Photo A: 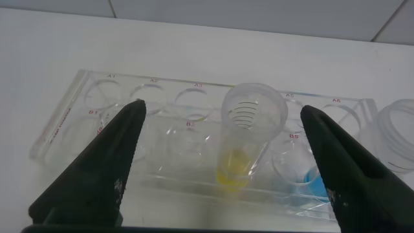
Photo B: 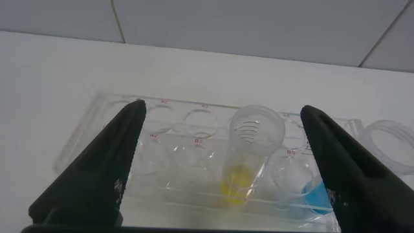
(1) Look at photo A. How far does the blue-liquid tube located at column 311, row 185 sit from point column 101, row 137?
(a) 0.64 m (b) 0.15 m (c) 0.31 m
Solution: b
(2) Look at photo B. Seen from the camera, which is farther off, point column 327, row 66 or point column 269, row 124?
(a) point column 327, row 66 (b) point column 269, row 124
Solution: a
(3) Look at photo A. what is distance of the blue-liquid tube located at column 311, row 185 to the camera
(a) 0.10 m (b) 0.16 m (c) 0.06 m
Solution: b
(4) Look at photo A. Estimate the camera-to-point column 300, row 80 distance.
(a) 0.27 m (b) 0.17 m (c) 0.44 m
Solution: a
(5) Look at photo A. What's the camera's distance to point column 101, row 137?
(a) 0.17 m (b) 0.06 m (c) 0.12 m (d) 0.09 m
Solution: d
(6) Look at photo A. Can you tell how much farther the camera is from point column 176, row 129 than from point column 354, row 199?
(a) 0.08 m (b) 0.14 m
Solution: b
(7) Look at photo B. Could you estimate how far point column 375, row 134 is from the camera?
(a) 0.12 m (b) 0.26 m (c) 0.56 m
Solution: a
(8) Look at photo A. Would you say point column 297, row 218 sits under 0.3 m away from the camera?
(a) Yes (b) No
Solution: a
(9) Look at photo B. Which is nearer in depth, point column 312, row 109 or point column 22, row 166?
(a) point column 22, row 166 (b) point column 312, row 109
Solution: b
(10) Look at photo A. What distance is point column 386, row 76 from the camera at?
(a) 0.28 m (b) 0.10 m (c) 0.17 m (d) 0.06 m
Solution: a
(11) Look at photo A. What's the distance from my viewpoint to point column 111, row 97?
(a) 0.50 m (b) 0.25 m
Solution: b
